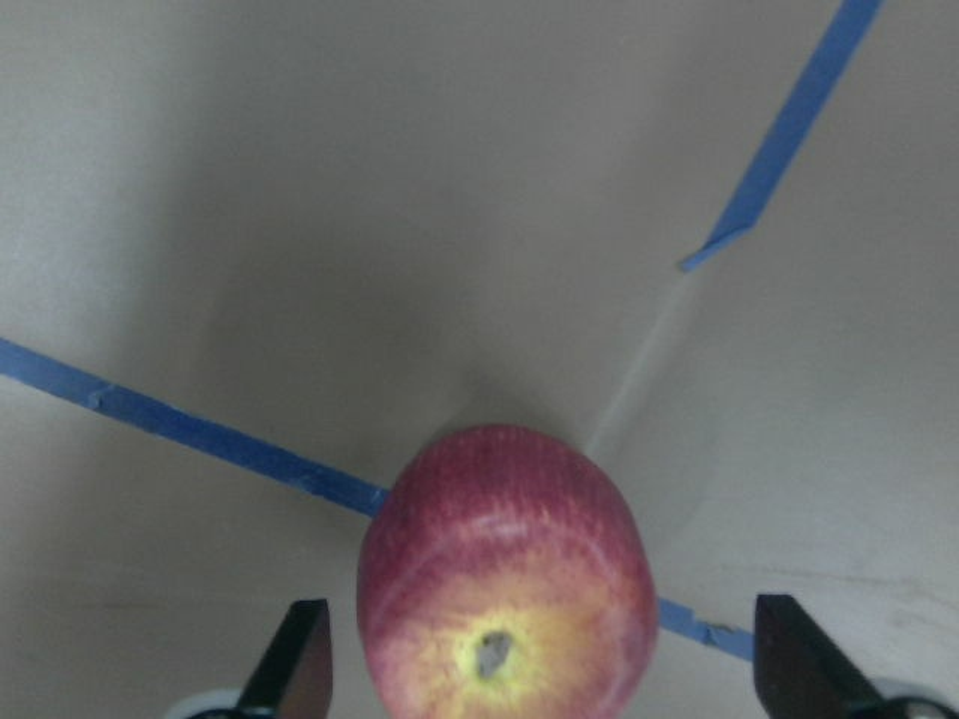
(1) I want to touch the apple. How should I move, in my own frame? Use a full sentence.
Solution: Using the gripper's own axes, the move from the fingertips to the apple is 0.007 m left, 0.010 m up and 0.014 m back.
